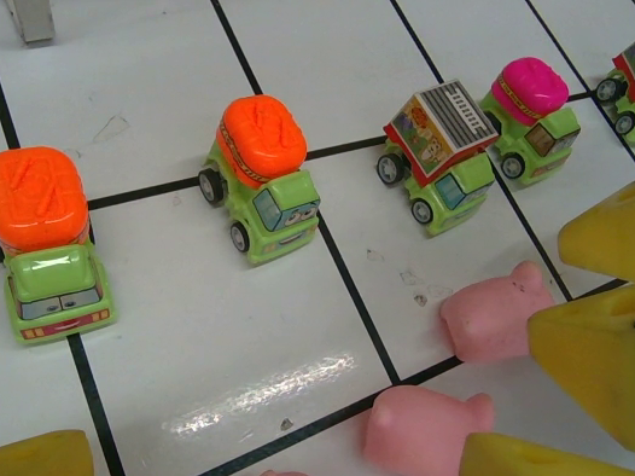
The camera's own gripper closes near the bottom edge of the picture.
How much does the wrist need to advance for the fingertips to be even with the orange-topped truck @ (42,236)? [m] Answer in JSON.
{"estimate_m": 0.050}
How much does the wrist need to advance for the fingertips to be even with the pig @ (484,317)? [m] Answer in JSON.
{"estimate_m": 0.077}
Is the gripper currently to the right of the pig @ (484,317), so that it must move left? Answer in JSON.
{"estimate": false}
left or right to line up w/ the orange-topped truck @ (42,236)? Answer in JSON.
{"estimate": "left"}
